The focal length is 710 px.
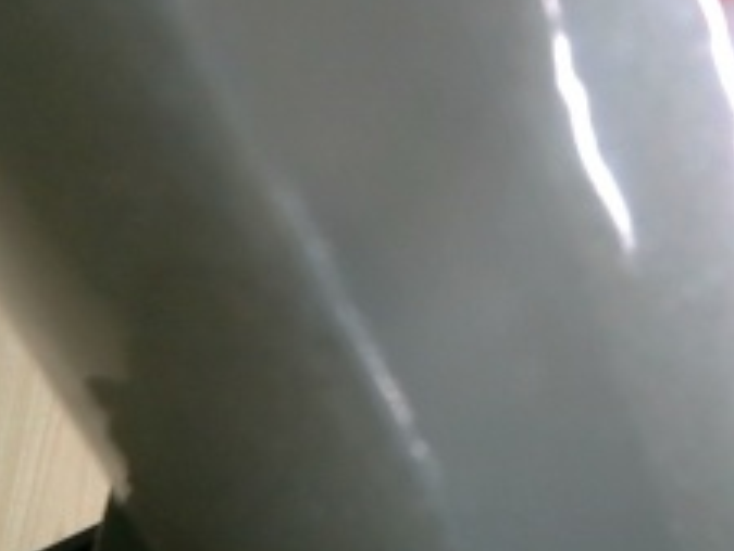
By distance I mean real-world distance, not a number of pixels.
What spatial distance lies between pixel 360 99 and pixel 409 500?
0.100ft

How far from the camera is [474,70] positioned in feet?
0.162

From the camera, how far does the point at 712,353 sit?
2.10 inches

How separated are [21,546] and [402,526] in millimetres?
268

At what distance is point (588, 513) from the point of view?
2.21 inches

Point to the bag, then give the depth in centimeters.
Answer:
[484,275], 5.3 centimeters

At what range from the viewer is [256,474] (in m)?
0.057

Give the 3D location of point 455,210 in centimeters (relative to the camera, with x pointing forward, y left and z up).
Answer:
(5.2, -0.7, 0.5)

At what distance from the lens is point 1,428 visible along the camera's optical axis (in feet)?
0.847

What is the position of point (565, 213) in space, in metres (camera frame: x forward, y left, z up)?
(0.052, -0.015, 0.005)

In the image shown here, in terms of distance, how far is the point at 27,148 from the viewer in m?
0.053

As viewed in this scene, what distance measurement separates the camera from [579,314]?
0.175ft

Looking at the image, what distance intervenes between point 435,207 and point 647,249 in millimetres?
17

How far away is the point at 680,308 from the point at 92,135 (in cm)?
4.4

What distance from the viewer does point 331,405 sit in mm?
54
